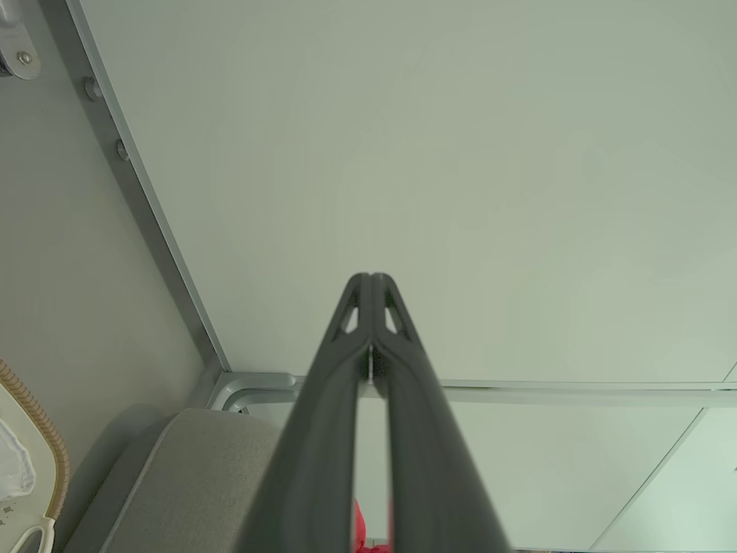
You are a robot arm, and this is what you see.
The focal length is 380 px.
1. From where this photo was taken, how far away is the surface at <199, 110>? Reply in plain English.
In camera coordinates, the surface at <199, 110> has a depth of 53.4cm.
2. I want to know how far the surface at <450, 308> is from the camera. Reply in plain English.
The surface at <450, 308> sits 72.9cm from the camera.
3. Depth estimate for the surface at <132, 329>, please. Reply in plain English.
In camera coordinates, the surface at <132, 329> has a depth of 67.3cm.
4. How far away from the viewer does the surface at <443, 352> sit? Reply in plain English.
The surface at <443, 352> appears at a camera distance of 80.5cm.
5. Report the point-to-point distance between the surface at <460, 148> and the surface at <199, 110>. Reply in plain English.
The distance from the surface at <460, 148> to the surface at <199, 110> is 38.8cm.
6. If I'm looking through this camera, how far away is the surface at <495, 150>? Reply in plain English.
In this image, the depth of the surface at <495, 150> is roughly 53.6cm.
7. Estimate depth: the surface at <608, 185>. Reply in plain English.
Measured from the camera, the surface at <608, 185> is 54.9cm away.
